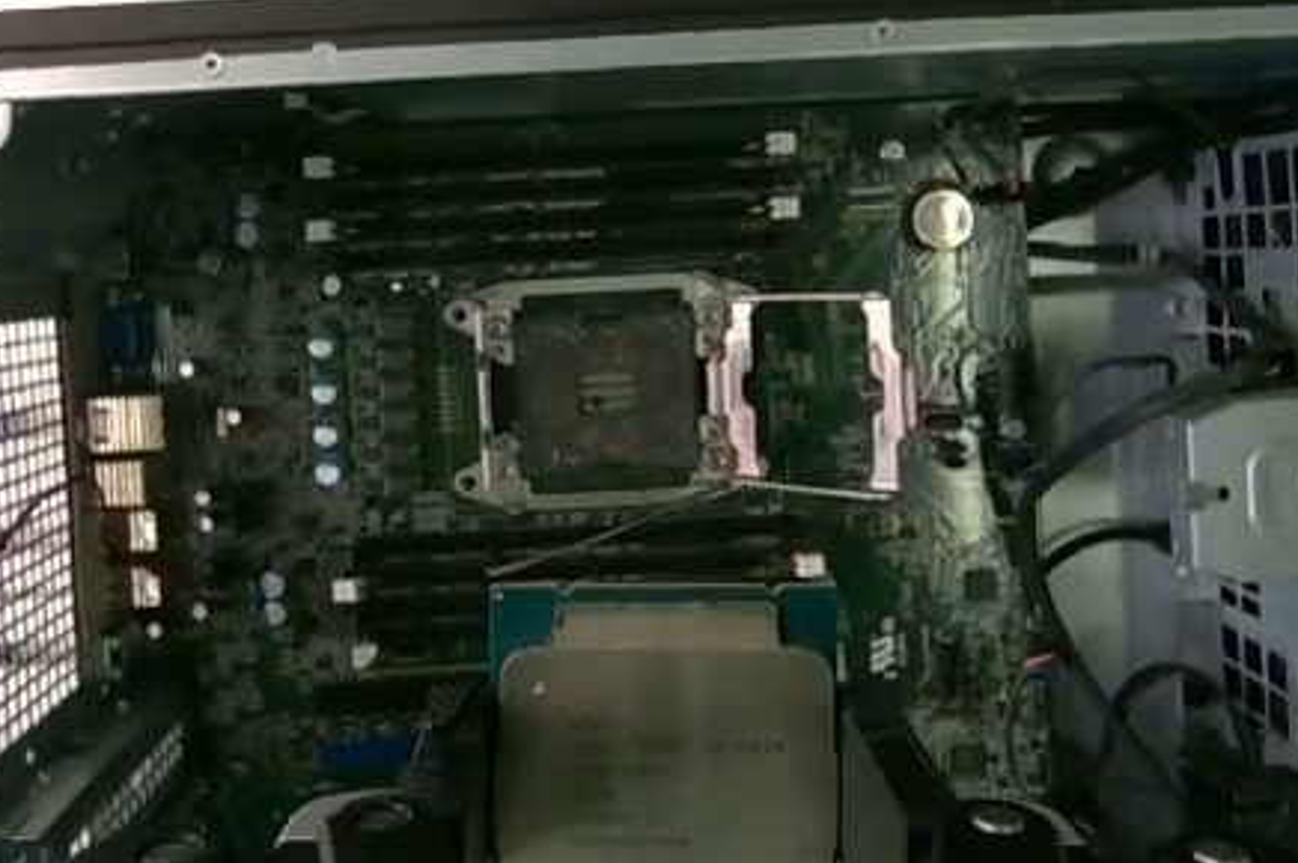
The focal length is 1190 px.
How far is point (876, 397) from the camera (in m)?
0.349
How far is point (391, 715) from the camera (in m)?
0.389
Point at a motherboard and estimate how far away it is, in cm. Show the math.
Position in the image: (462, 358)
Edges: (156, 476), (998, 444)
Apparent size = √((998 - 156)² + (476 - 444)²) = 843 px
Actual size ≈ 27.6 cm
Distance from the camera = focal length × actual size / apparent size = 1190 × 27.6 / 843 = 39.0 cm
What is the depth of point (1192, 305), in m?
0.403
